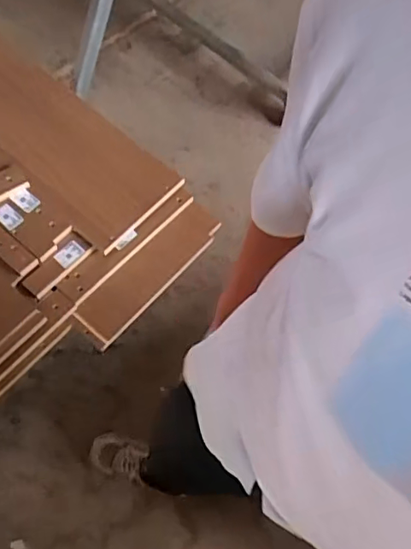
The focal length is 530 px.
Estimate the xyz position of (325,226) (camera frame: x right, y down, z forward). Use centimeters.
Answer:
(5.9, -2.4, 27.1)

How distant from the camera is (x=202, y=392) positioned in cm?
62.0

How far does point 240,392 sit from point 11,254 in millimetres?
801

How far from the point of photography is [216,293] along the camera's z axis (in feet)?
5.51

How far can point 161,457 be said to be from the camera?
1099mm

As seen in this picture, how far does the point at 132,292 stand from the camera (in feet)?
3.92

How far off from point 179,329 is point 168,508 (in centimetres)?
52.2

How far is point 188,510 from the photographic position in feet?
4.41

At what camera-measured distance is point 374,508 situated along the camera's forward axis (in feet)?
1.01

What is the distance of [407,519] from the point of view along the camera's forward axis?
0.965ft

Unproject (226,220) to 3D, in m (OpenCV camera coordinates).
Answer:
(0.063, -0.169, 1.712)

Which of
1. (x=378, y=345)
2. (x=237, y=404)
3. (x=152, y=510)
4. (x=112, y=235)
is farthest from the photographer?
(x=152, y=510)

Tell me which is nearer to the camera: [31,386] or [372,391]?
[372,391]

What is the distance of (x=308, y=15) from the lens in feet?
0.88

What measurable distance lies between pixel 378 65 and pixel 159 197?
3.335 feet

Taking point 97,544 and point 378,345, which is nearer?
point 378,345

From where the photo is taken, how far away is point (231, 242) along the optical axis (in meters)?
1.69

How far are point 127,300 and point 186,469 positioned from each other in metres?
0.39

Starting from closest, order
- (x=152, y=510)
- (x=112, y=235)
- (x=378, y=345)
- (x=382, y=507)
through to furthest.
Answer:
(x=378, y=345)
(x=382, y=507)
(x=112, y=235)
(x=152, y=510)

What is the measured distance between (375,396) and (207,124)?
1754 mm

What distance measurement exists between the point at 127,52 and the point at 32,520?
1.57 m

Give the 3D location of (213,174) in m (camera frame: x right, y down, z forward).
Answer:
(0.025, -0.357, 1.943)
